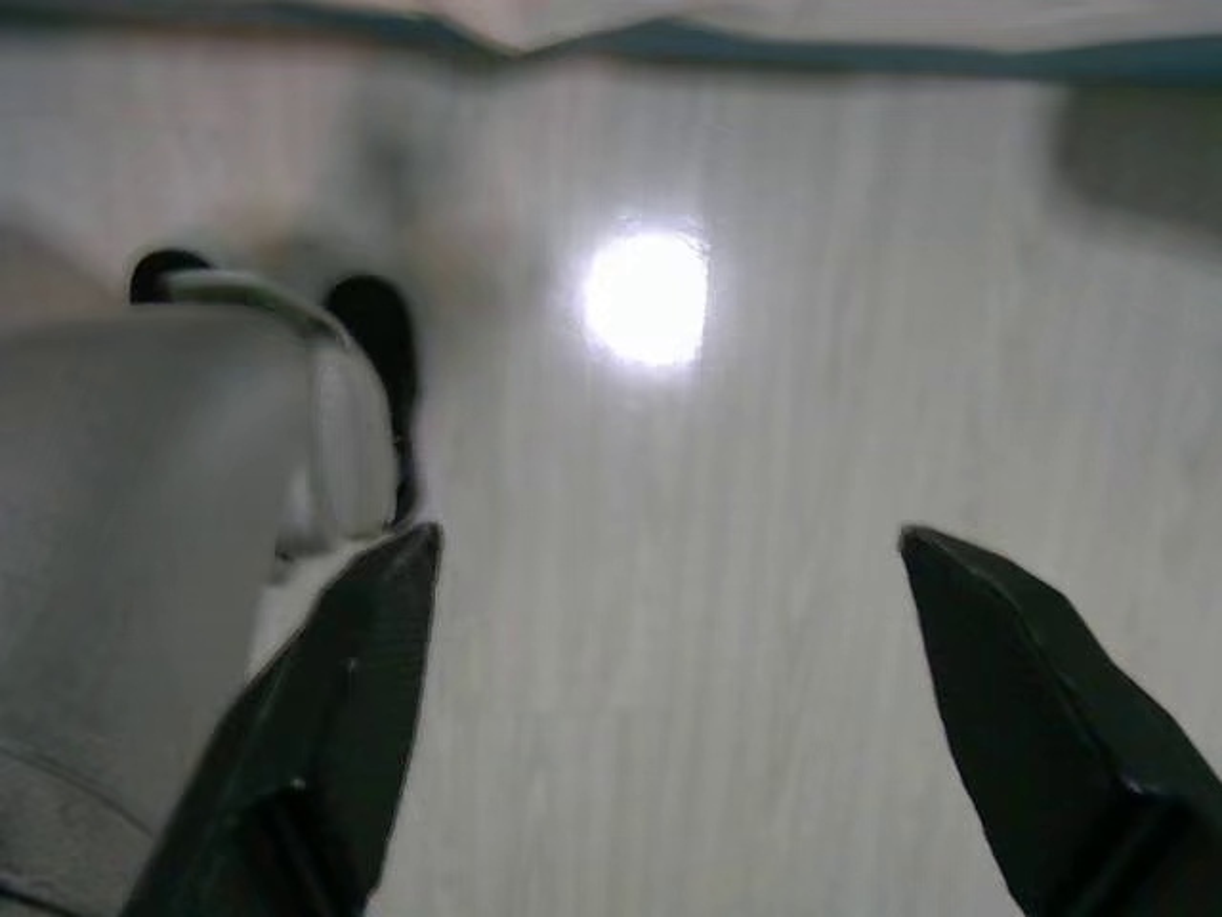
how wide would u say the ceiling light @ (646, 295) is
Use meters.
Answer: 0.09 m.
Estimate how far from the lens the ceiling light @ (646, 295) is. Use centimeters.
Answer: 57 cm.
